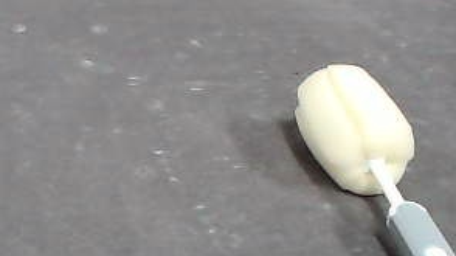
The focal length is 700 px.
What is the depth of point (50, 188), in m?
0.379
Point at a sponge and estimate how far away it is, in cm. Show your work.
Location: (348, 118)
Edge pixels: (314, 156), (392, 100)
Apparent size = √((392 − 314)² + (156 − 100)²) = 96 px
Real size ≈ 5.3 cm
Distance from the camera = focal length × real size / apparent size = 700 × 5.3 / 96 = 38.6 cm
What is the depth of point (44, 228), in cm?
34.9
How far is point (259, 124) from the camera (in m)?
0.460
